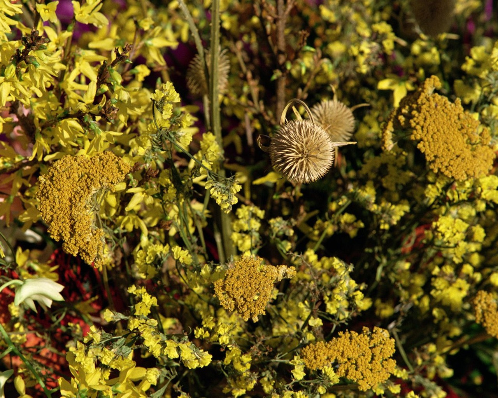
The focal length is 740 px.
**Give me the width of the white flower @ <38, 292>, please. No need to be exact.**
2 centimetres.

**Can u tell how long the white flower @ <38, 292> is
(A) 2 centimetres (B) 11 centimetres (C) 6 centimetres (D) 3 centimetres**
D

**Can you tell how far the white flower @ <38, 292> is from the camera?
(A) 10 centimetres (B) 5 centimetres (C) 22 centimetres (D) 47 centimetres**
D

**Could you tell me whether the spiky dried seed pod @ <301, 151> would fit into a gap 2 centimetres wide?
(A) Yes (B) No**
B

